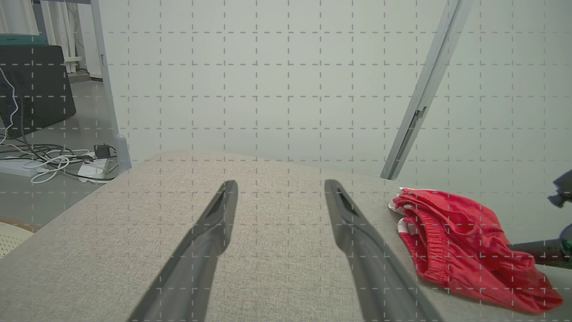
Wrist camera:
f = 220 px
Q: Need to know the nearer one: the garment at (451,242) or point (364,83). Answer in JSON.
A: {"answer": "garment at (451,242)"}
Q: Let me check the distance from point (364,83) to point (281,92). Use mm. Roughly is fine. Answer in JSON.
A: {"answer_mm": 253}
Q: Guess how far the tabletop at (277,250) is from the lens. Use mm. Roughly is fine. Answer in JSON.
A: {"answer_mm": 255}
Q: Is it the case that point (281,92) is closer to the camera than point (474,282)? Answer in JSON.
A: {"answer": false}
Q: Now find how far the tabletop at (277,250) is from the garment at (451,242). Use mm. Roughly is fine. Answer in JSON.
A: {"answer_mm": 192}
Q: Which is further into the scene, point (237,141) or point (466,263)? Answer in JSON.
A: {"answer": "point (237,141)"}
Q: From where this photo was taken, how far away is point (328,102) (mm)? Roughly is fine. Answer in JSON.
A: {"answer_mm": 690}
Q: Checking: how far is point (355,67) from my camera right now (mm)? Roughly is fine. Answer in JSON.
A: {"answer_mm": 642}
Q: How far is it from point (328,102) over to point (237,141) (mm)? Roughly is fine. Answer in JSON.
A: {"answer_mm": 336}
